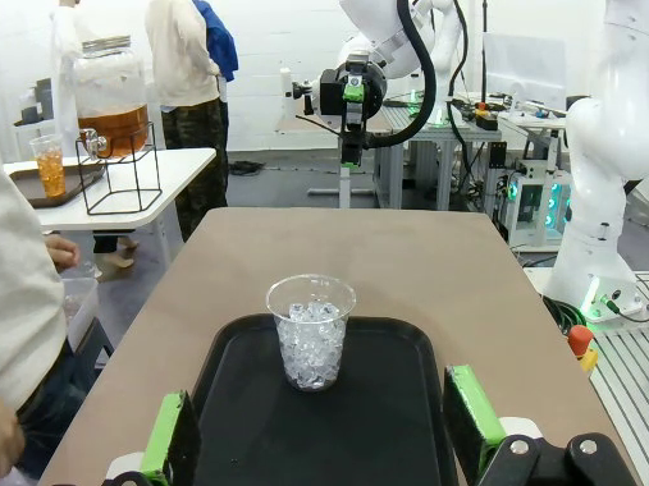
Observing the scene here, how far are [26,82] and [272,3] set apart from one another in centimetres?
248.5

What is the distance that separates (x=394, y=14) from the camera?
2.169 feet

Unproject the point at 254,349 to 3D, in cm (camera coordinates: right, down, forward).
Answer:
(-8.7, 13.1, 55.3)

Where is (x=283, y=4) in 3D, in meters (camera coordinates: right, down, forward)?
(-0.348, -2.061, 3.623)

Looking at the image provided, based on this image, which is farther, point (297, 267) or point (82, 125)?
point (82, 125)

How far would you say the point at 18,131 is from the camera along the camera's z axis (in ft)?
10.507

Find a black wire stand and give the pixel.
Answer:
[119,180]

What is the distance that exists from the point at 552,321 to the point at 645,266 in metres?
2.481

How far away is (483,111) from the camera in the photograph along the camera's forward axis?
8.246 ft

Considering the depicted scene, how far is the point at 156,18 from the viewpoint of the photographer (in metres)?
1.982

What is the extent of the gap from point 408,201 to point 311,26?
6.194 ft

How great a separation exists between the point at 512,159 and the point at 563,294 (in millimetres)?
2058

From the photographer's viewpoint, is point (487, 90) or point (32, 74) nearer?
point (487, 90)

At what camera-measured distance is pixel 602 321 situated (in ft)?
2.520

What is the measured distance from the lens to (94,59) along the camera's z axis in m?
0.816

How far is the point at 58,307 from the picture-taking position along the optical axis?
55.9 cm

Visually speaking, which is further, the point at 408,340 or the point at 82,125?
the point at 82,125

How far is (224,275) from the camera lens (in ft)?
2.346
